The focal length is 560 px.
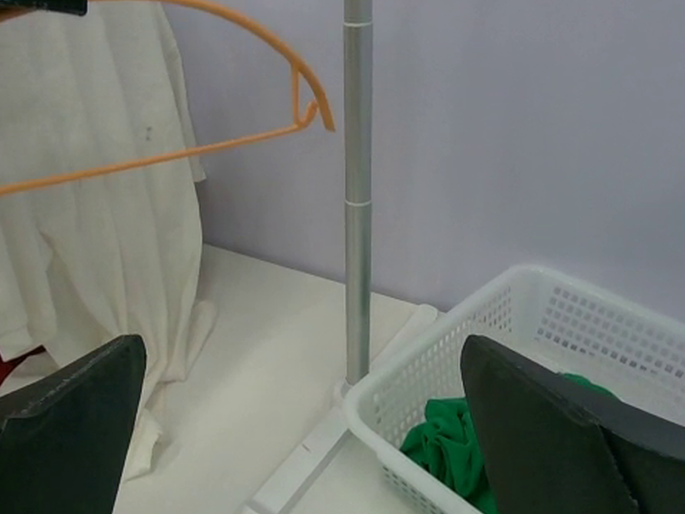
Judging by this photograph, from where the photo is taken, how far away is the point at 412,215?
72.4cm

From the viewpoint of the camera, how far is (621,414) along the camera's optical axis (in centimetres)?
9.3

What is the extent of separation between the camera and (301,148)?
740 millimetres

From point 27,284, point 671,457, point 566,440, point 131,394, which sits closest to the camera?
point 671,457

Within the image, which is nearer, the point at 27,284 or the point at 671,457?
the point at 671,457

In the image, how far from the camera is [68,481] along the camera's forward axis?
9.9 centimetres

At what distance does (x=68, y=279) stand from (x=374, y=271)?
0.412 meters

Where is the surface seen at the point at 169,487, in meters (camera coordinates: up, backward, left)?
(-0.222, -0.521, 0.166)

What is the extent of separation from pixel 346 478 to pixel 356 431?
10.7 centimetres

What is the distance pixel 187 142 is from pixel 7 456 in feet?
2.429

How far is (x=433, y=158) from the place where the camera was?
674 mm

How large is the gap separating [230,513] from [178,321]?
239 millimetres

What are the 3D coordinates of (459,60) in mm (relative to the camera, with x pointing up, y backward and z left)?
(207, -607, -122)

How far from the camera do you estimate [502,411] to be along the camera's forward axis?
12.2 cm

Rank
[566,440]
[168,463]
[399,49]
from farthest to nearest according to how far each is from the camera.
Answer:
[399,49], [168,463], [566,440]

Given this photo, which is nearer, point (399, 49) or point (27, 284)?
point (27, 284)

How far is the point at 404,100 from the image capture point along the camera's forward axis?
0.652 meters

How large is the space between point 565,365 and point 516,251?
0.150 metres

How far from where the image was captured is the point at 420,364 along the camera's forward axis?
55.9 centimetres

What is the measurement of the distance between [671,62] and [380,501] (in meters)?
0.488

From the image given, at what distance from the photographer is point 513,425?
0.116 m

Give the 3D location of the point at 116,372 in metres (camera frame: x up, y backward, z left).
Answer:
(-0.027, -0.125, 0.052)

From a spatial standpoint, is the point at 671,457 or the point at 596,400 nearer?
the point at 671,457
